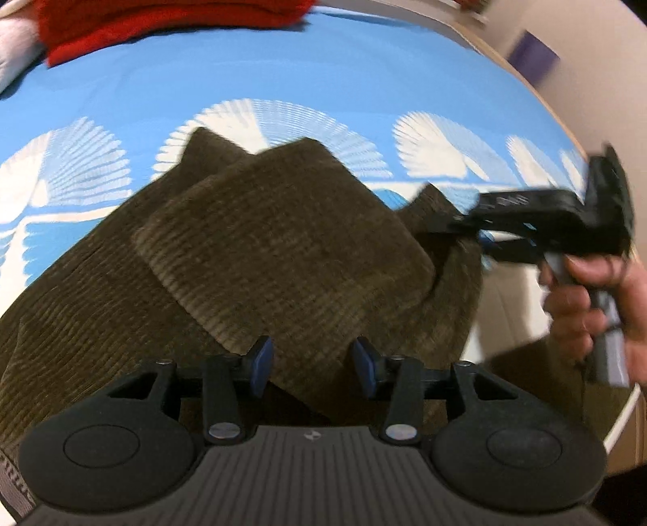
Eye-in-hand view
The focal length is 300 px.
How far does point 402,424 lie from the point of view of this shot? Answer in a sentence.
From where the picture was taken, point 402,424 is about 6.3cm away.

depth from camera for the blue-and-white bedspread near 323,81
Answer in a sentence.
From where the picture was taken, the blue-and-white bedspread near 323,81 is about 42.5cm away.

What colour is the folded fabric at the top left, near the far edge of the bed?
The folded fabric at the top left is red.

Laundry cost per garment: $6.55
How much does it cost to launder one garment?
$6.55 per garment

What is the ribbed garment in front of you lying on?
It is lying on a bed covered with a patterned sheet.

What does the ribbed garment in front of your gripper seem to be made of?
Corduroy fabric

